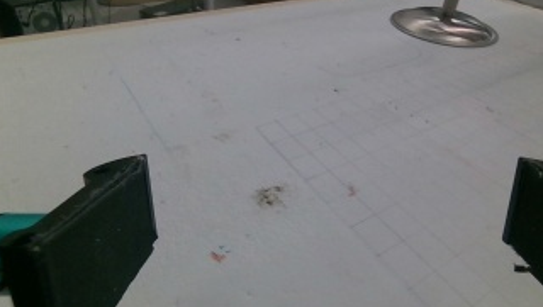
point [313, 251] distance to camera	21 cm.
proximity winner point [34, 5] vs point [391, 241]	Point [391, 241].
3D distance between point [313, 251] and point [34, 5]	160 cm.
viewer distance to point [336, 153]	28 cm.
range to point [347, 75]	38 cm.
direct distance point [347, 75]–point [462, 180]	17 cm.
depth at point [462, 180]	26 cm.
